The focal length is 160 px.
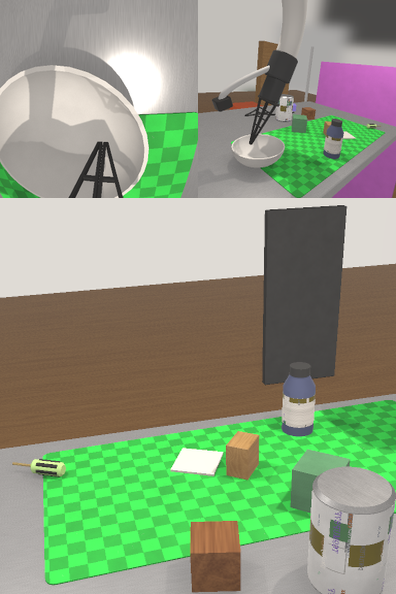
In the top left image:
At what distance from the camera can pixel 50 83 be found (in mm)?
121

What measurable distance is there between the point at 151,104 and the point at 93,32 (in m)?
0.08

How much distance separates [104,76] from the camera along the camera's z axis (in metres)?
0.13

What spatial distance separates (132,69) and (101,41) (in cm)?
3.4

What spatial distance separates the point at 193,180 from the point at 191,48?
0.525 feet

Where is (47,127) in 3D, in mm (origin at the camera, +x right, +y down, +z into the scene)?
(-49, 27, 146)

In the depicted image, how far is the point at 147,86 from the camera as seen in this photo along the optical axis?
132 mm

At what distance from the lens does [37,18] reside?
122 millimetres

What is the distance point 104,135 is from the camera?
143 mm

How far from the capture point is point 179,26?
0.373 ft

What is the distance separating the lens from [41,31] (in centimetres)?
12.5

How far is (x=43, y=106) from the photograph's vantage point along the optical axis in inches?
5.46

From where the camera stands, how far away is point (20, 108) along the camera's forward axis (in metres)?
0.13

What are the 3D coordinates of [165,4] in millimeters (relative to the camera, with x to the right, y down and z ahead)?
(52, -79, 109)

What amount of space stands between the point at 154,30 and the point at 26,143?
15.3 cm

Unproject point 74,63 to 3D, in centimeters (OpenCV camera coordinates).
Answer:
(-2.1, -2.9, 13.1)
